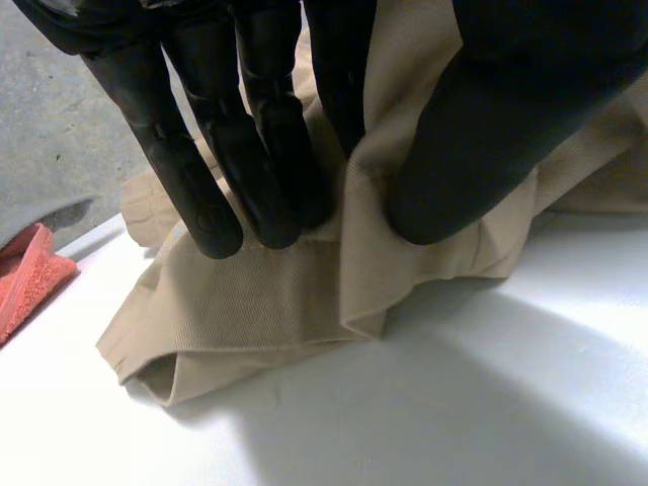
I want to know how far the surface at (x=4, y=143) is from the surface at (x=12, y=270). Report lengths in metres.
0.262 m
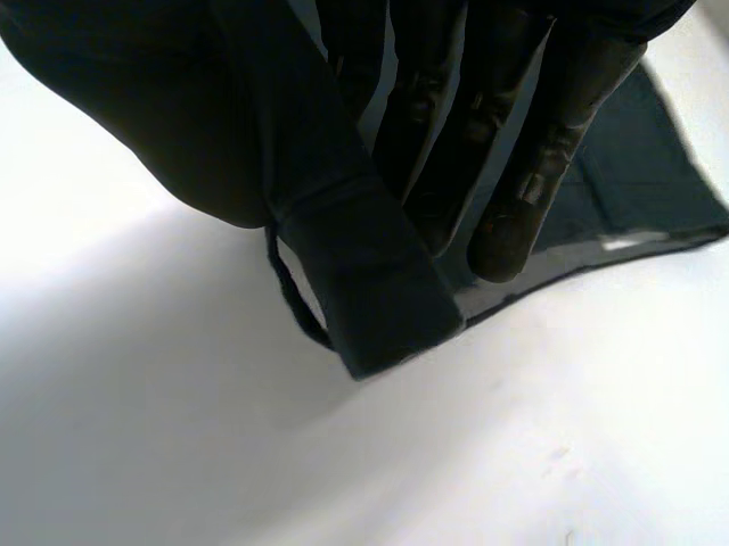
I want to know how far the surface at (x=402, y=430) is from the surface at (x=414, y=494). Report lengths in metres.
0.024 m
